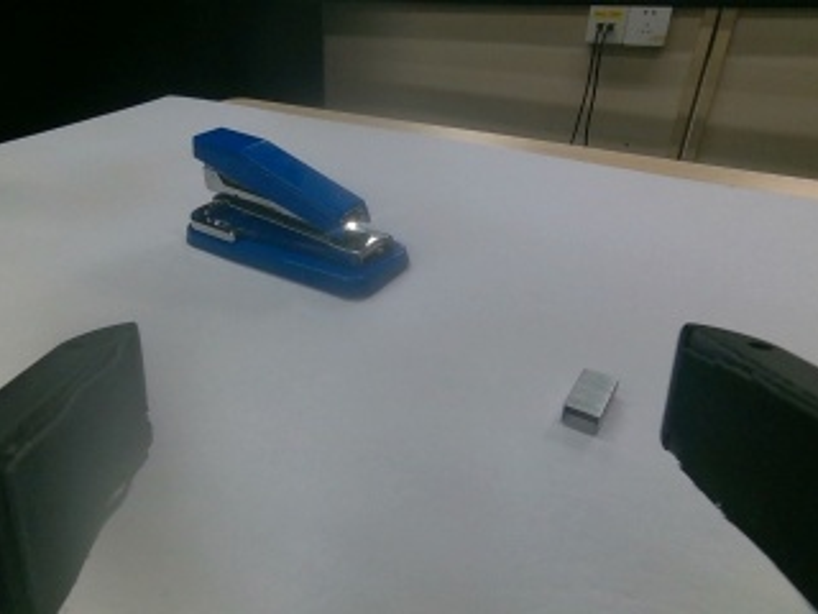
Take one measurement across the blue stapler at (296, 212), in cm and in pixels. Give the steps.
Real size ≈ 5.6 cm
Opposite edges: (277, 272), (311, 170)
Size in pixels = √((311 - 277)² + (272 - 170)²) = 108 px
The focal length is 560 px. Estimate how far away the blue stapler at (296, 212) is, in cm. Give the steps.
Depth = focal length · real size / size in pixels = 560 · 5.6 / 108 = 29.0 cm
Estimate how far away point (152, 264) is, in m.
0.32
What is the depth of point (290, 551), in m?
0.16
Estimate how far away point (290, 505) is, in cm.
17.4
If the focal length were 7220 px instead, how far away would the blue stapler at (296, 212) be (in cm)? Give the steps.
Depth = focal length · real size / size in pixels = 7220 · 5.6 / 108 = 374.4 cm
